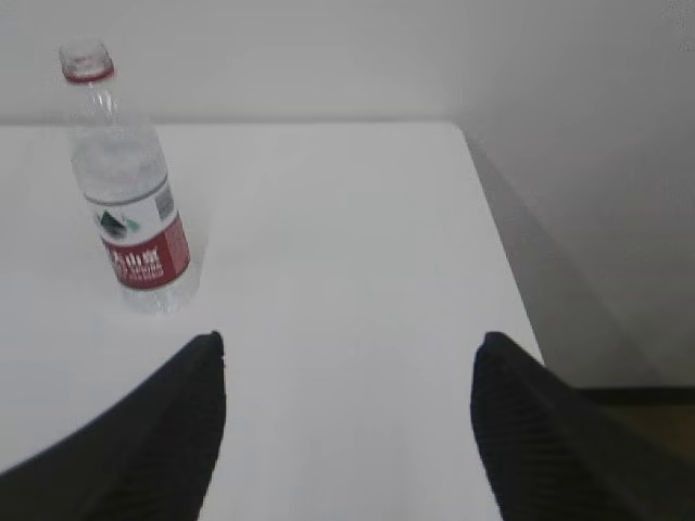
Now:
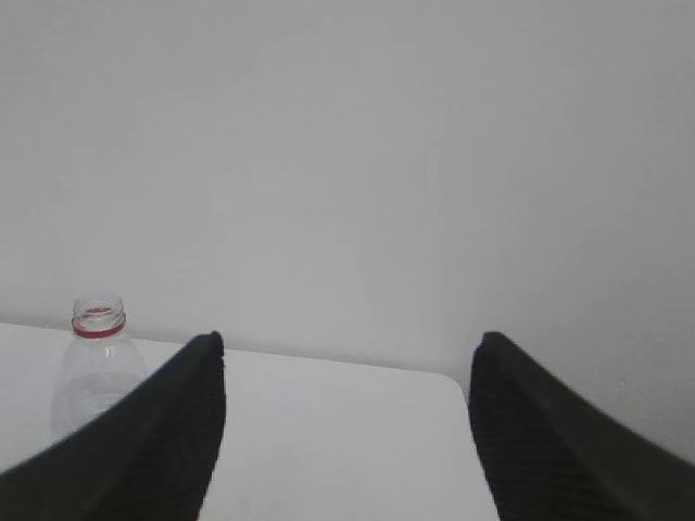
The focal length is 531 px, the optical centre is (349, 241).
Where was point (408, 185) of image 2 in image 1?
out of view
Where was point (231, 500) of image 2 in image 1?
[256, 247]
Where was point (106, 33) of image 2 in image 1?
out of view
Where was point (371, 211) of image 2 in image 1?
out of view
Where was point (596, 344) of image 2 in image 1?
[598, 77]
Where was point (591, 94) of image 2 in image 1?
out of view
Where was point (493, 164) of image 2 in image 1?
out of view
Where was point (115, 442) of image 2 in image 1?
on the gripper
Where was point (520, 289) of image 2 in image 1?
[519, 26]
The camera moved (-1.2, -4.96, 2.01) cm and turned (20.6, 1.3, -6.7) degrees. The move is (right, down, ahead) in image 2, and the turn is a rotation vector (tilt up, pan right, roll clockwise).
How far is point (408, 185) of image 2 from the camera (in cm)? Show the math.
In image 1: out of view, so can't triangulate
Depth by eye: about 61.0 cm
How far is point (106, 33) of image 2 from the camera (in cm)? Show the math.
In image 1: out of view, so can't triangulate
Depth by eye: about 54.9 cm
